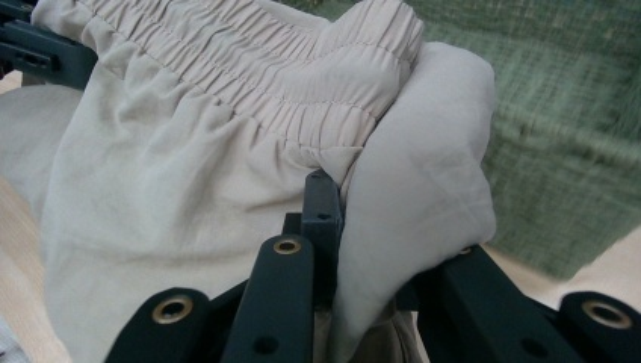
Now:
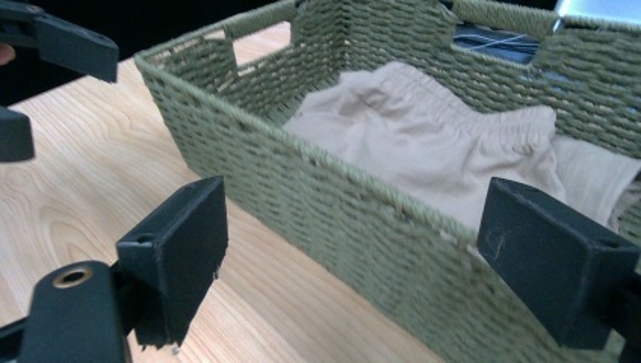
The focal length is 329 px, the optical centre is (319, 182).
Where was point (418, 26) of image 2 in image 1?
out of view
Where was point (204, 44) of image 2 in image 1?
out of view
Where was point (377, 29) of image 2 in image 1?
out of view
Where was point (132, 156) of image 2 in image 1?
hidden
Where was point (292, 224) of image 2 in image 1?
hidden
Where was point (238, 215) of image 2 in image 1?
hidden
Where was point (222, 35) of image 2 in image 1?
out of view
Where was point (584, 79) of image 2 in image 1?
out of view
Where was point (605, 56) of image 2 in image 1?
out of view
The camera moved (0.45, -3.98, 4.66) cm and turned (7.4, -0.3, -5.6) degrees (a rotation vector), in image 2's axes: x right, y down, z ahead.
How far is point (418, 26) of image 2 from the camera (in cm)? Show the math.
Match in image 1: out of view, so can't triangulate
Depth by eye ~ 35.0 cm
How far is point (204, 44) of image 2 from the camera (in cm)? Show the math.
Match in image 1: out of view, so can't triangulate
Depth by eye ~ 29.6 cm
